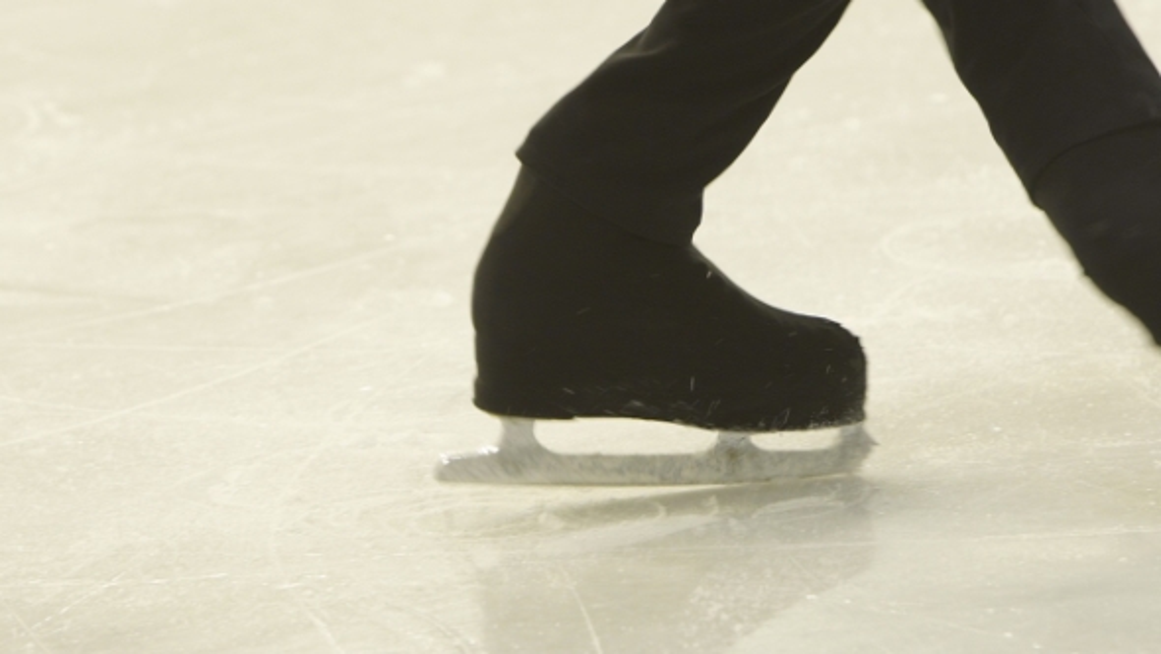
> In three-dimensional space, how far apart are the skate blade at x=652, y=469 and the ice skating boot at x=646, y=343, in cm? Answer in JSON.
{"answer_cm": 11.0}
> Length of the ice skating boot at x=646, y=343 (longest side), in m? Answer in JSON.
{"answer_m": 0.279}
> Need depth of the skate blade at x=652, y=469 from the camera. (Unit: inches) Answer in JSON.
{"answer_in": 72.8}
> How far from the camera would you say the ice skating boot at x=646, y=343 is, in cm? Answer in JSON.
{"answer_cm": 178.6}
